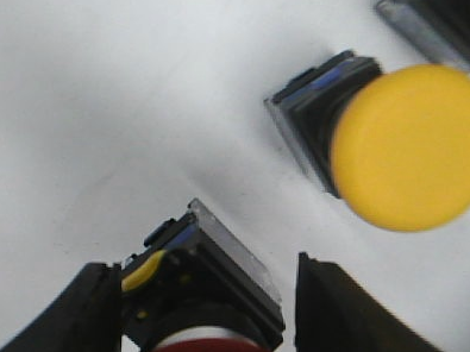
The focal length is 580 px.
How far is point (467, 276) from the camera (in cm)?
22.2
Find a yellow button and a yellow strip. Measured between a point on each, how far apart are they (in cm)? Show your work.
Yellow button: pixel (415, 142), depth: about 12.9 cm
Yellow strip: pixel (132, 281), depth: about 15.1 cm
Difference in the image plane: about 7.4 cm
Depth difference = 15.1 - 12.9 = 2.2 cm
Distance = sqrt(difference in the image plane^2 + depth difference^2) = sqrt(7.4^2 + 2.2^2) = 7.7 cm
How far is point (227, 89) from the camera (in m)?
0.20
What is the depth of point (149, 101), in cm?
19.7
